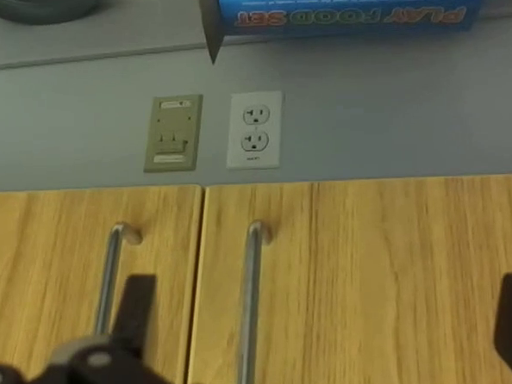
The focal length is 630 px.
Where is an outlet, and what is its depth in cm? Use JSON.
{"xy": [253, 107], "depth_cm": 81.0}
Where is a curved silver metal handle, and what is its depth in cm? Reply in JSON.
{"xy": [123, 232], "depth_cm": 35.5}
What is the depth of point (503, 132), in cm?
70.9
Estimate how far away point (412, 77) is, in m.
0.764
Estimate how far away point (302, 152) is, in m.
0.769
